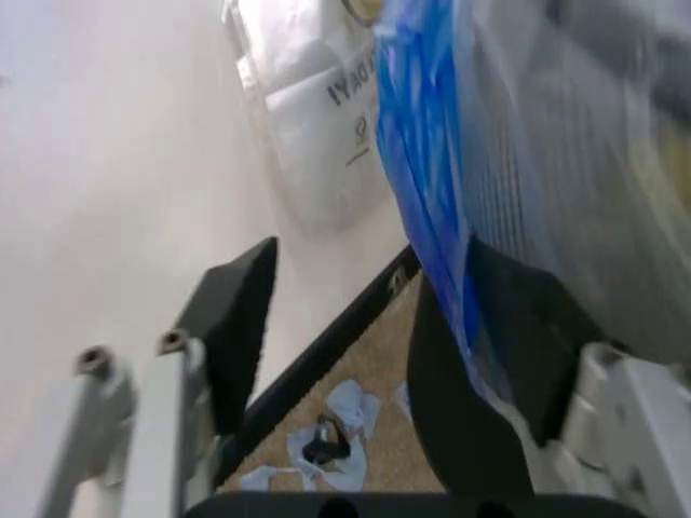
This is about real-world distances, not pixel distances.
- d(the spot at pixel (296, 107), the spot at pixel (49, 60)): 6.6 inches
- d(the spot at pixel (37, 147), the spot at pixel (271, 144)): 6.4 inches
- depth of the spot at pixel (296, 107): 11.9 inches
